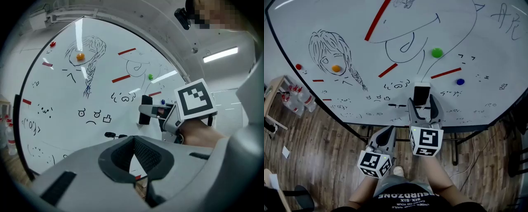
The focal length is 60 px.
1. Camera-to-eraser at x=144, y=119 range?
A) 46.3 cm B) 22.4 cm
B)
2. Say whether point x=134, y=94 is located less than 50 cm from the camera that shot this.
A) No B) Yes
B)
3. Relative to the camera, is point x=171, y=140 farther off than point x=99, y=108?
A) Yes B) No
B)
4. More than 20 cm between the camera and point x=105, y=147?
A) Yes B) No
B)
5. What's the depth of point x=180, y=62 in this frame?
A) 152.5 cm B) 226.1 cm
A)
